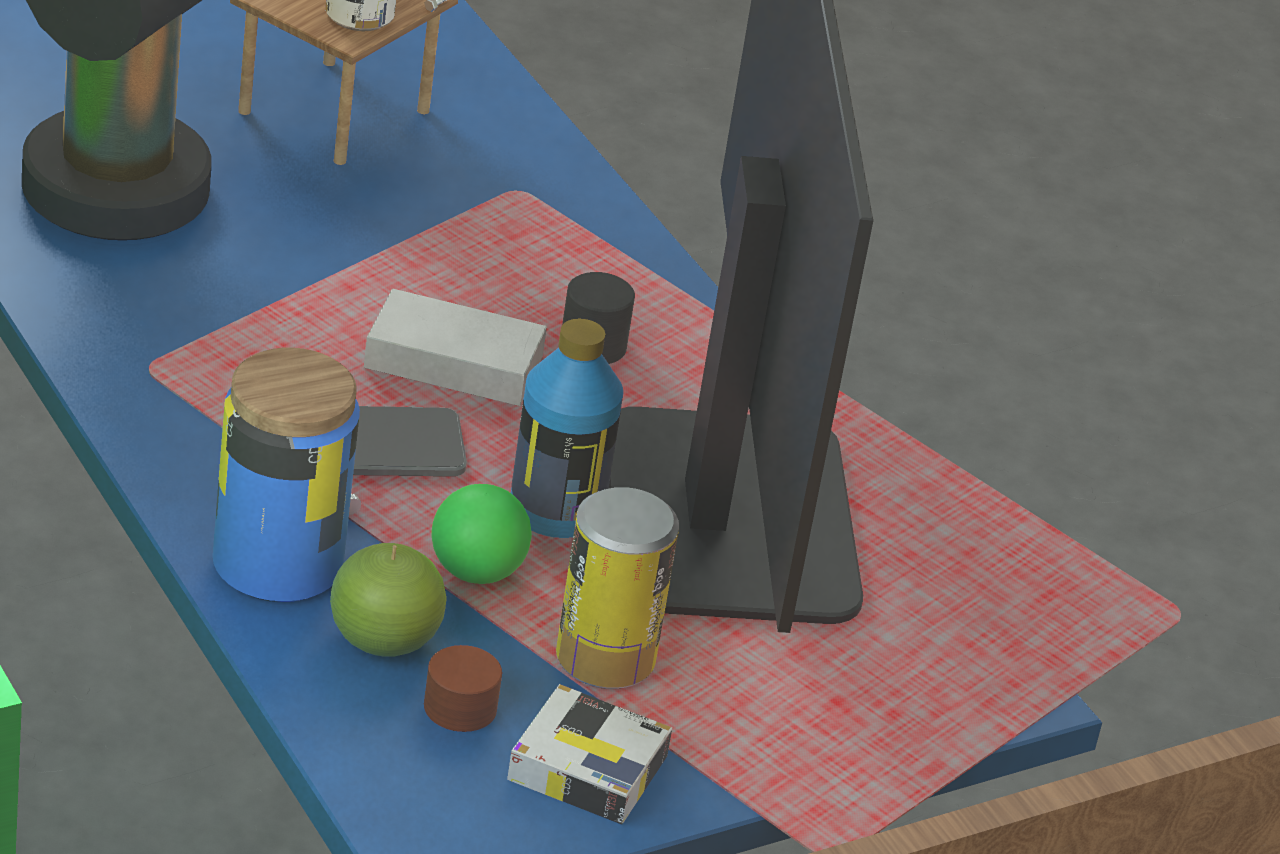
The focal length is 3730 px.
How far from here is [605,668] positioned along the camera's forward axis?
95.10 inches

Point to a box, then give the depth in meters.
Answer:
(454, 346), 2.662 meters

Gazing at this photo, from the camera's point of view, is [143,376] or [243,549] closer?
[243,549]

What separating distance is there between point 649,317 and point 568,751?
51.8cm

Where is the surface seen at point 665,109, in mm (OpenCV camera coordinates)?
(30, -377, 4436)

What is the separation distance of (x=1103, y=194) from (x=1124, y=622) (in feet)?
6.27

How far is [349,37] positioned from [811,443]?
0.73 metres

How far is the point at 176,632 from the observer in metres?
3.57

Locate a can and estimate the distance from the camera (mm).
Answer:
[617,587], 2375 mm

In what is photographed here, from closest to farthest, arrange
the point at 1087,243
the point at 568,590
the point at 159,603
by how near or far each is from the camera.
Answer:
the point at 568,590
the point at 159,603
the point at 1087,243

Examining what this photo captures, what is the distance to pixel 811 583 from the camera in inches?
99.60

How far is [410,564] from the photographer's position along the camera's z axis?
2.40 m

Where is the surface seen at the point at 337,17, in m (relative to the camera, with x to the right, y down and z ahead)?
(-0.230, -0.311, 2.835)

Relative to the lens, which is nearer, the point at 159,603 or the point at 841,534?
the point at 841,534

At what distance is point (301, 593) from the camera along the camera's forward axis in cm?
245.3

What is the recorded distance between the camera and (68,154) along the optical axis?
277.2 centimetres

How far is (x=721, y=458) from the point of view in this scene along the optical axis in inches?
99.41

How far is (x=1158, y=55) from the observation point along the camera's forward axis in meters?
4.69

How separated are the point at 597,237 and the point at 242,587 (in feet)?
1.71
